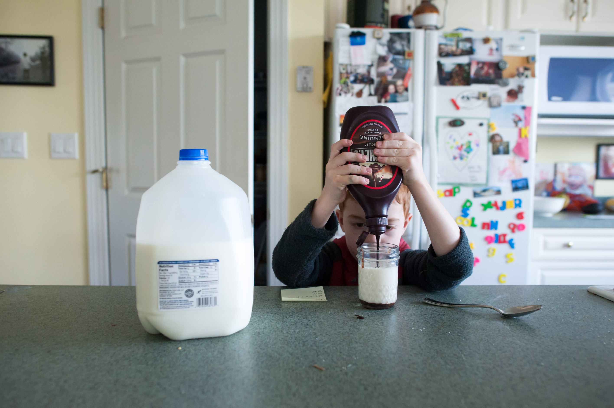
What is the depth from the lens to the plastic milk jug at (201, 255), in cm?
48.6
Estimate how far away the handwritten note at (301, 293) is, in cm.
69.8
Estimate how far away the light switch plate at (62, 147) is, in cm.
184.1
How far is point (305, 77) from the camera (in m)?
1.835
